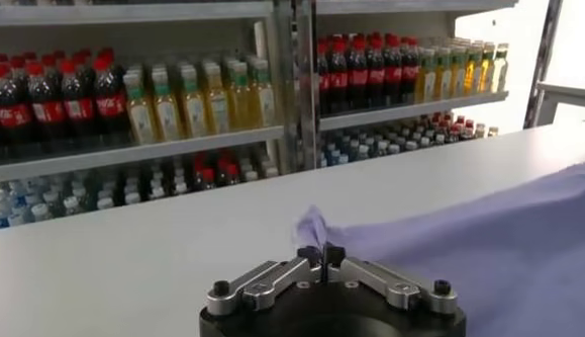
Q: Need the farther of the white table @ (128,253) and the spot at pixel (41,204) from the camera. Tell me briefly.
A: It would be the spot at pixel (41,204).
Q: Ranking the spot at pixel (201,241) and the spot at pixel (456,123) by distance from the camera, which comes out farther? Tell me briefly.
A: The spot at pixel (456,123), it's more distant.
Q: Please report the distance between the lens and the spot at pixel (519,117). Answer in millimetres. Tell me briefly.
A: Maybe 1389 mm.
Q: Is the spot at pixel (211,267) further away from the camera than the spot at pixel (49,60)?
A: no
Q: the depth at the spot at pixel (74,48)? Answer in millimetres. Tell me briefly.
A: 1104 mm, roughly.
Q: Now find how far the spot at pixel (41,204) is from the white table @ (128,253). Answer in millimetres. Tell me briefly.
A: Straight line: 744 mm.
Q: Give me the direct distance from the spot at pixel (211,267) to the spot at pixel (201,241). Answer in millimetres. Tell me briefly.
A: 49 mm
